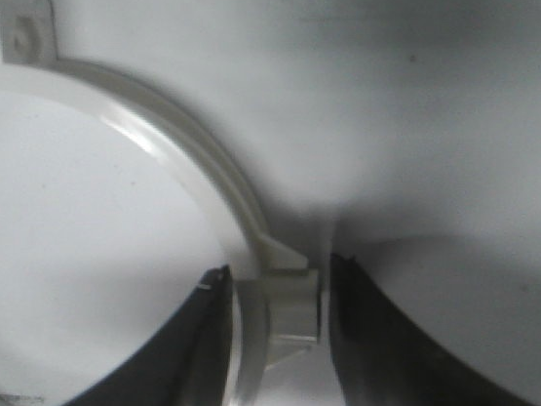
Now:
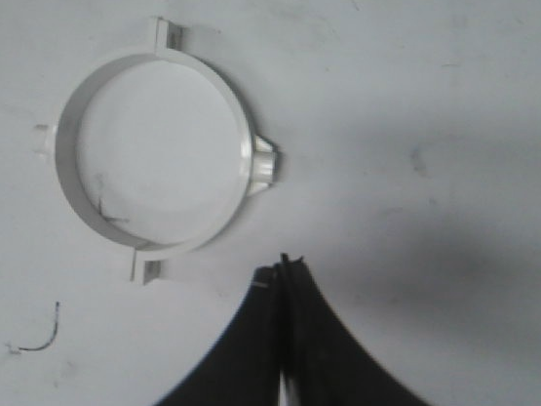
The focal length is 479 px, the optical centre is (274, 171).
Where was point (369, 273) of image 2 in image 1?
out of view
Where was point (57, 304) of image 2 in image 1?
out of view
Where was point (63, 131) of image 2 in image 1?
out of view
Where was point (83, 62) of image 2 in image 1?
out of view
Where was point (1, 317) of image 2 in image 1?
out of view
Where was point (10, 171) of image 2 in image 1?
out of view
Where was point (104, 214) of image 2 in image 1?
out of view
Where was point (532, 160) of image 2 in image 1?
out of view
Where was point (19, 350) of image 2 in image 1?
out of view
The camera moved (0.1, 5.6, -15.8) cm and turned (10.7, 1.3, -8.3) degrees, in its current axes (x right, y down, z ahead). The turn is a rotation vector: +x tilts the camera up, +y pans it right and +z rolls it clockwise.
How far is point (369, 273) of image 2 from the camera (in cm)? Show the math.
Same point in image 1: out of view, so can't triangulate
Depth ≈ 27.1 cm
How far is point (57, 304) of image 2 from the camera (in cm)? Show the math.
Same point in image 1: out of view, so can't triangulate
Depth ≈ 30.3 cm
